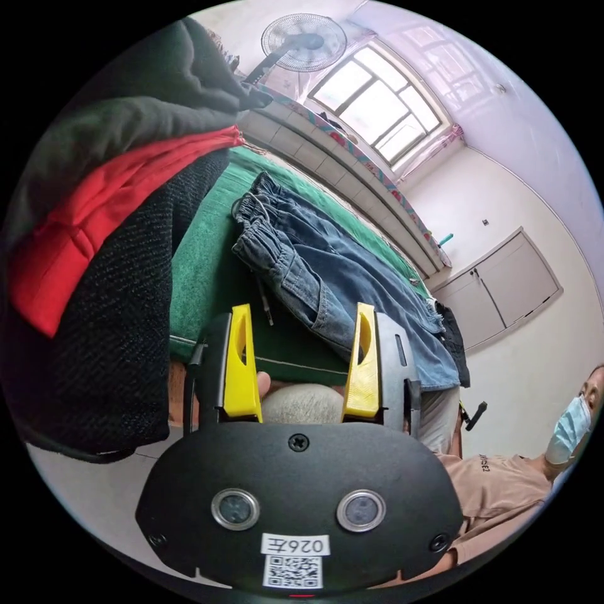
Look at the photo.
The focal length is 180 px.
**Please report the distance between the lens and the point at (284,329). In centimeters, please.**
The camera is 28.6 cm from the point at (284,329).

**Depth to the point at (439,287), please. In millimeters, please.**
It's about 2630 mm away.

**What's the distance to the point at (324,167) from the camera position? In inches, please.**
Maybe 52.5 in.

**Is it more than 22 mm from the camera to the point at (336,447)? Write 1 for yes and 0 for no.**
1

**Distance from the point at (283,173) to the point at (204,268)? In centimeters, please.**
Looks like 59.3 cm.

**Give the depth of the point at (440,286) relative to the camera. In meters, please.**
It's 2.626 m away.

